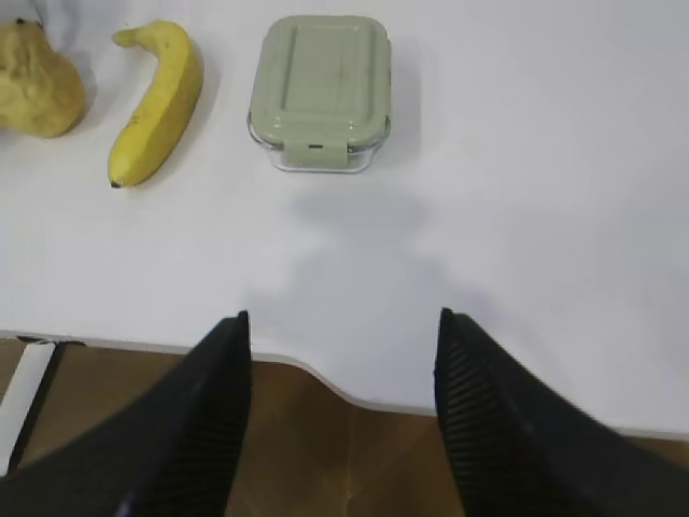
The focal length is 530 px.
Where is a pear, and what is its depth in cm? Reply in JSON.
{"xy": [37, 87], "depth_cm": 41.5}
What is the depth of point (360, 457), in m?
1.043
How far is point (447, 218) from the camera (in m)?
0.402
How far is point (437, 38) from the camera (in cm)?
51.5
